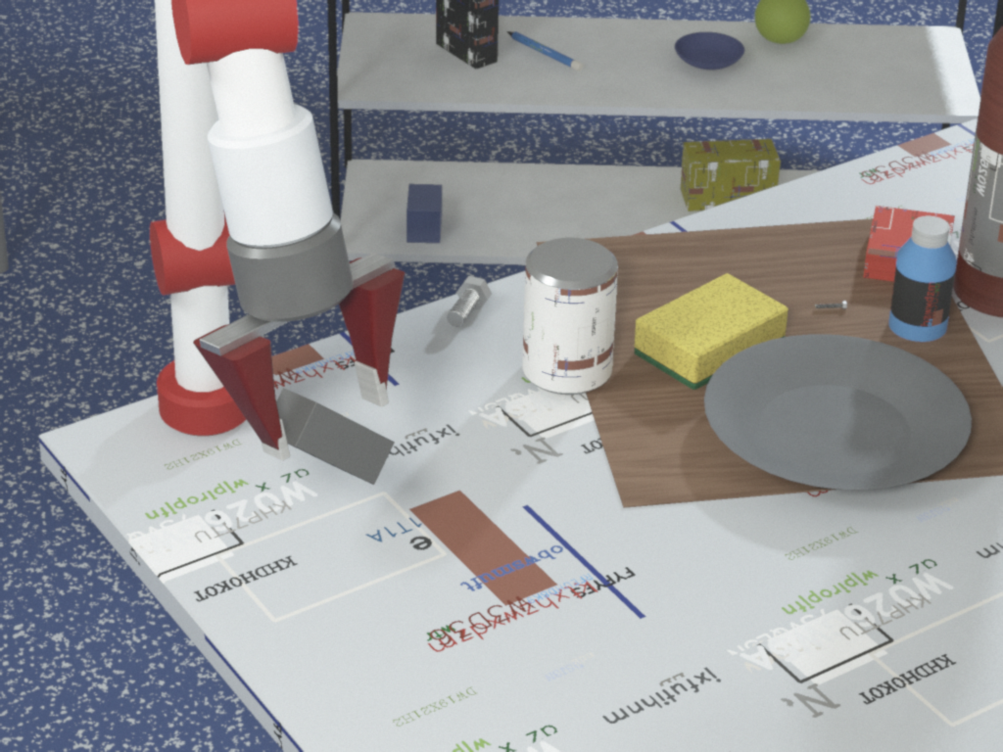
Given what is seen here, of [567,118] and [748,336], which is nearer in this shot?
[748,336]

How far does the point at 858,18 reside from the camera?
4262 mm

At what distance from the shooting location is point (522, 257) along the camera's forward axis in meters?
3.61

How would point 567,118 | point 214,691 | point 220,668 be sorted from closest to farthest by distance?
point 220,668 → point 214,691 → point 567,118

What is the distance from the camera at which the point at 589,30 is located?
3651 mm

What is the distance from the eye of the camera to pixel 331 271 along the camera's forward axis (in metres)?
1.52

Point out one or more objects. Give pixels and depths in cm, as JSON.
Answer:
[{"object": "plate", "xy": [837, 411], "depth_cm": 207.3}, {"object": "sponge", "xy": [707, 329], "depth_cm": 211.1}]

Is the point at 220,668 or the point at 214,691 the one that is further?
the point at 214,691

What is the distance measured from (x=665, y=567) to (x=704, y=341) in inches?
9.99

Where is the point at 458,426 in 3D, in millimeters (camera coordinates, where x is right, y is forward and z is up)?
(-34, 2056, -40)

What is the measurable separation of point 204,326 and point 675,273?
462 mm

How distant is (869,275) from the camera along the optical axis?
7.357 ft

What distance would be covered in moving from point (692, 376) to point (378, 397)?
54.5 centimetres

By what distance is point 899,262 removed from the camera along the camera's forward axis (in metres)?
2.14

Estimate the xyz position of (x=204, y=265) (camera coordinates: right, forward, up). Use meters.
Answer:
(-0.227, 1.954, 0.084)

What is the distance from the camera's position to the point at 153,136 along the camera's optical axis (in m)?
3.89

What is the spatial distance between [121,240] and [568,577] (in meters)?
1.87

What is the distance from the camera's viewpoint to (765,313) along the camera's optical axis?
2.13 m
